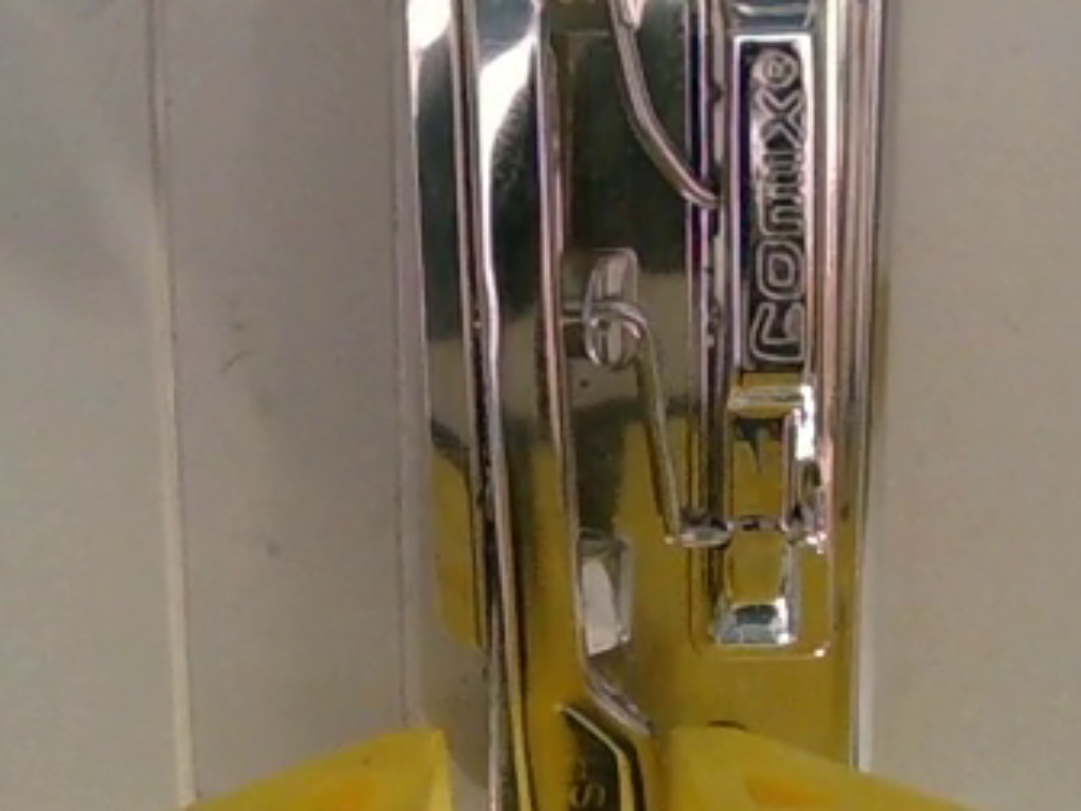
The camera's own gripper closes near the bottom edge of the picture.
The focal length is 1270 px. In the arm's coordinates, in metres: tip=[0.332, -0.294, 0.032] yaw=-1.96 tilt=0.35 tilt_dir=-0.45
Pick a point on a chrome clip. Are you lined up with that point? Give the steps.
Chrome clip: pixel (648, 194)
Going straight down, the gripper lands at: (555, 765)
Offset right in the picture ≈ 0.008 m
Offset up in the picture ≈ 0.043 m
Picture right, in the arm's axes = (cos(yaw), sin(yaw)) = (cos(-1.96), sin(-1.96)) = (-0.379, -0.925)
Picture up, in the arm's axes = (-sin(yaw), cos(yaw)) = (0.925, -0.379)
Move = offset right × picture right + offset up × picture up = 0.008 × (-0.379, -0.925) + 0.043 × (0.925, -0.379) = (0.037, -0.024) m
Target = tip + move = (0.332, -0.294) + (0.037, -0.024) = (0.369, -0.318) m
Distance to move = √(0.037² + (-0.024)²) = 0.044 m
Lined up (within 0.02 m)? 0.044 ≥ 0.02, so no
